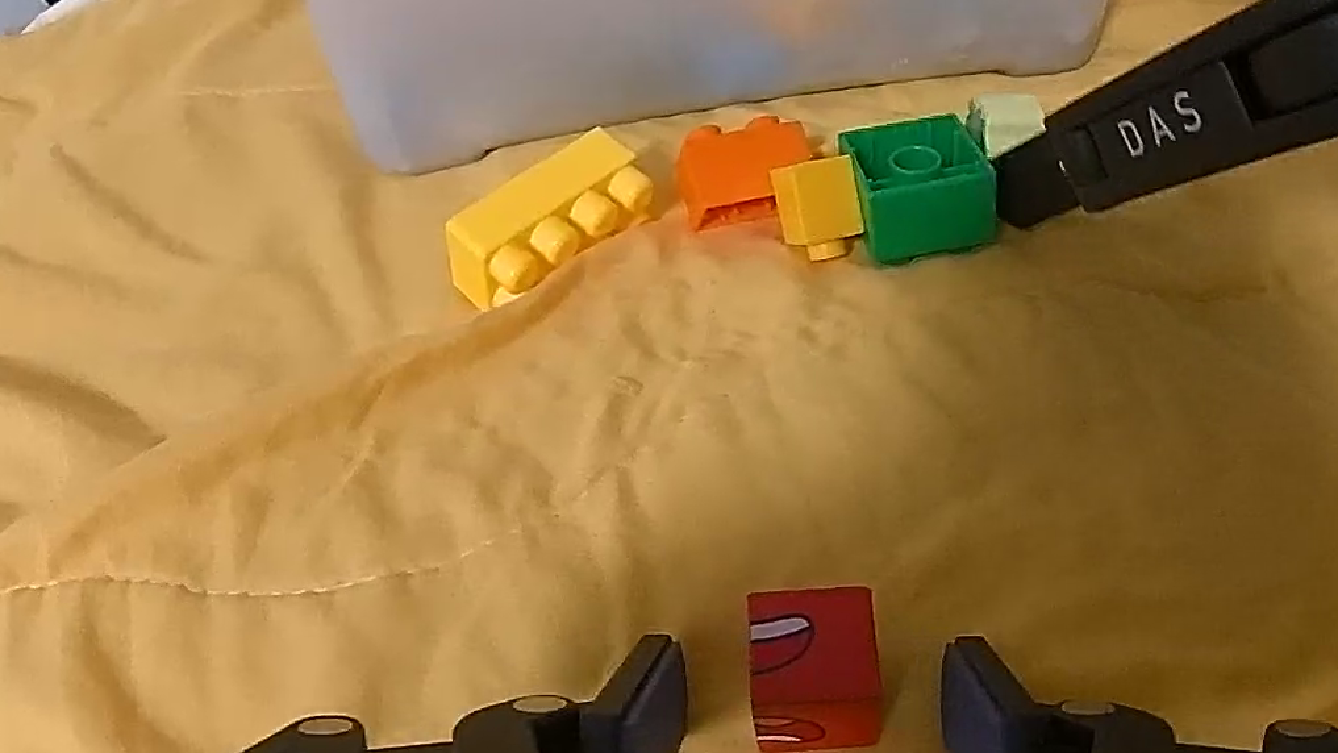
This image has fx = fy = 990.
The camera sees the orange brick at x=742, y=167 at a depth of 23.0 centimeters.
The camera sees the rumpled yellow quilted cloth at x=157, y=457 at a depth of 17.7 centimeters.
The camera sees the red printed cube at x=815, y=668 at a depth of 14.8 centimeters.
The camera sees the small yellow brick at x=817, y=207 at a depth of 22.1 centimeters.
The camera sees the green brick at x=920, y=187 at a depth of 21.7 centimeters.
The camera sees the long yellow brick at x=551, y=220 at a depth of 21.4 centimeters.
